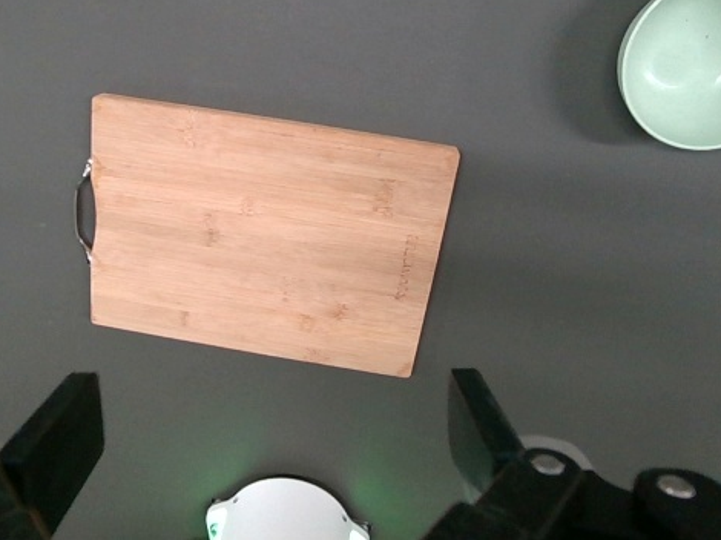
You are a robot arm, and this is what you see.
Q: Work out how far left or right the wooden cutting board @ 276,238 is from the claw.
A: Around 26 millimeters to the left.
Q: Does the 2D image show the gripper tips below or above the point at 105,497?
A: The gripper tips appear above the point at 105,497 in the 2D image.
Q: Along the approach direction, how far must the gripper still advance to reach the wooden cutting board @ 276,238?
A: Something like 396 millimeters.
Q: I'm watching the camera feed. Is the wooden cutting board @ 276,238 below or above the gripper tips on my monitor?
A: The wooden cutting board @ 276,238 appears above the gripper tips in the frame.
